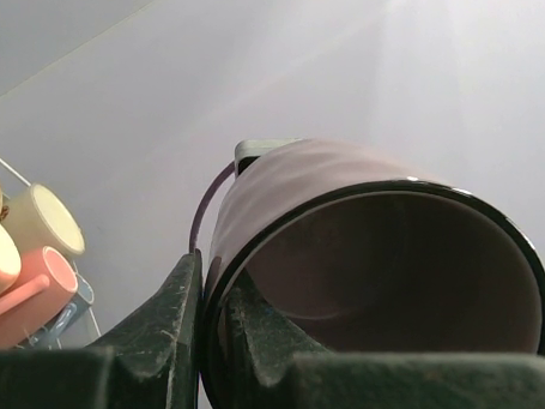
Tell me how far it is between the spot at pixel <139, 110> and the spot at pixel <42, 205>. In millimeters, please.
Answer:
295
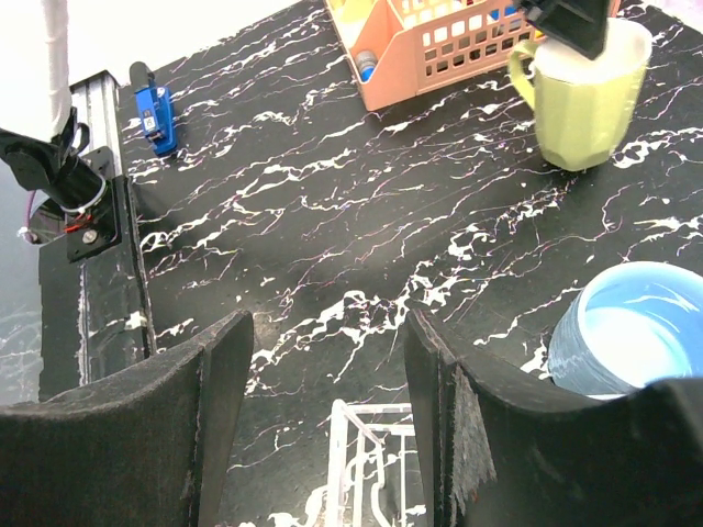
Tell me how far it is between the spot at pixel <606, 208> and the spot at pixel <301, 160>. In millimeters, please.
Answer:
337
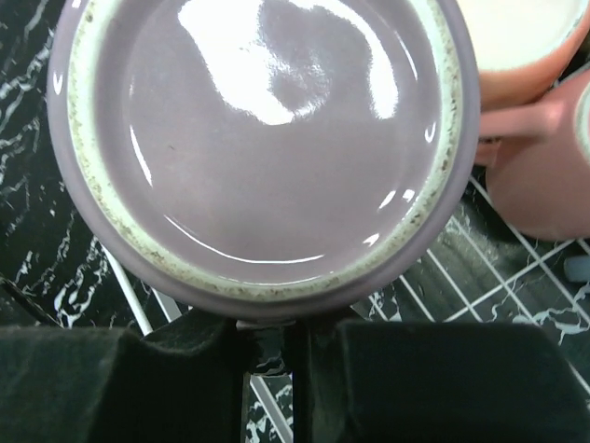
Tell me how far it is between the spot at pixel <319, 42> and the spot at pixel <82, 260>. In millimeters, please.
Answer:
401
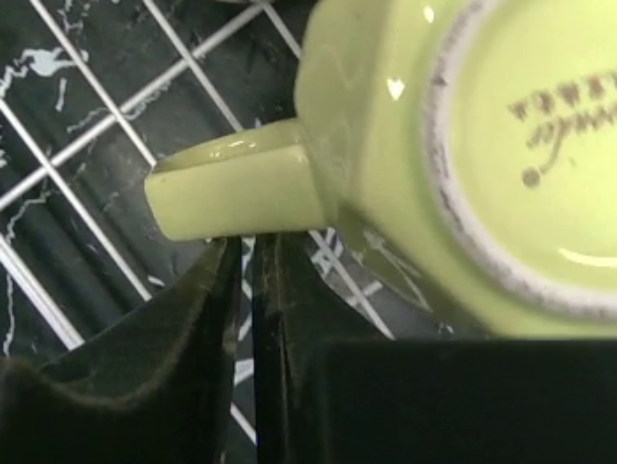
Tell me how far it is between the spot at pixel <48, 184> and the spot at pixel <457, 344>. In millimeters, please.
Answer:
232
